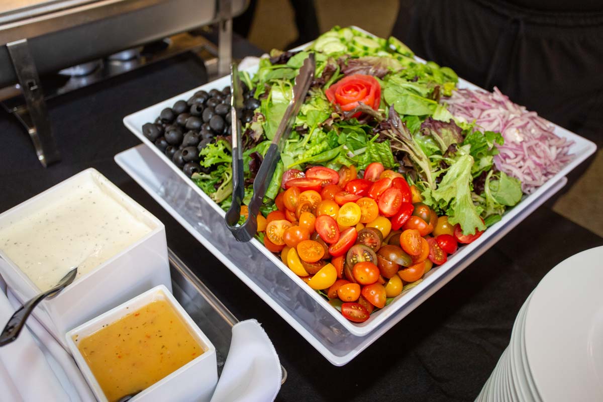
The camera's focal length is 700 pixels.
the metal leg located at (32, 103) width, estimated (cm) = 3.5
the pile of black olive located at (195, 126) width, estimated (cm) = 12.0
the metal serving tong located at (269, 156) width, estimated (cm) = 4.8
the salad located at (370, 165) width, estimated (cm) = 41.1
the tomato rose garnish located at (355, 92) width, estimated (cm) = 6.2
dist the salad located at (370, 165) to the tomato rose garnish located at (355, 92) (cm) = 10.0
